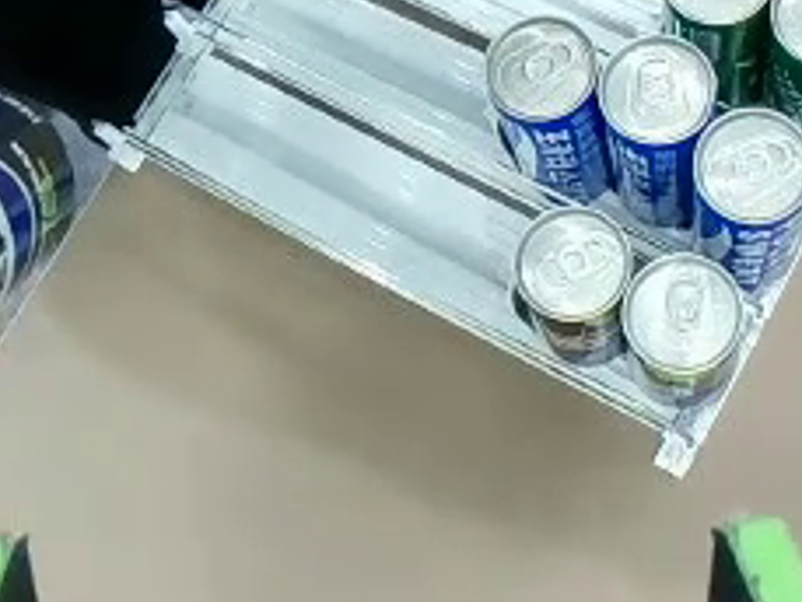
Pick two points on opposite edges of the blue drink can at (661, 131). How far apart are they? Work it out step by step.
True span ~ 3.9 cm
Edge pixels: (608, 123), (698, 138)
Apparent span = sqrt((698 - 608)**2 + (138 - 123)**2) = 91 px
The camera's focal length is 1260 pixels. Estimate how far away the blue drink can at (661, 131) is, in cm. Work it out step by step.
Distance = focal length * true span / apparent span = 1260 * 3.9 / 91 = 54.0 cm
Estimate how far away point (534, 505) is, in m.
0.627
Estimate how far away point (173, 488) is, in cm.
67.4
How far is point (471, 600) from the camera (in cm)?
61.9
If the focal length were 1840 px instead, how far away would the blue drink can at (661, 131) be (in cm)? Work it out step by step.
Distance = focal length * true span / apparent span = 1840 * 3.9 / 91 = 78.9 cm
